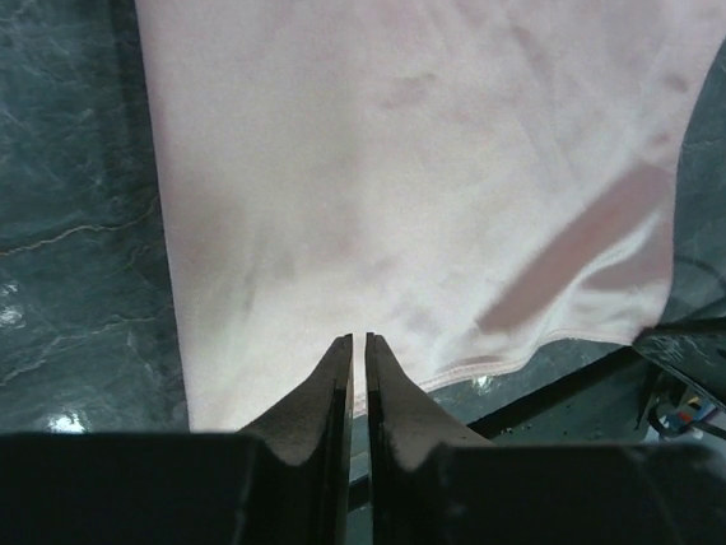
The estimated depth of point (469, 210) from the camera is 20.4 cm.
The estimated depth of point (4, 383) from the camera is 14.3 cm.
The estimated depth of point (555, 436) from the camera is 34.5 cm.
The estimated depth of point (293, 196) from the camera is 16.2 cm.
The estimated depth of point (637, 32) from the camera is 20.8 cm.
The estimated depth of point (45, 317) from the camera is 14.0 cm.
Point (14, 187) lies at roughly 12.3 cm from the camera.
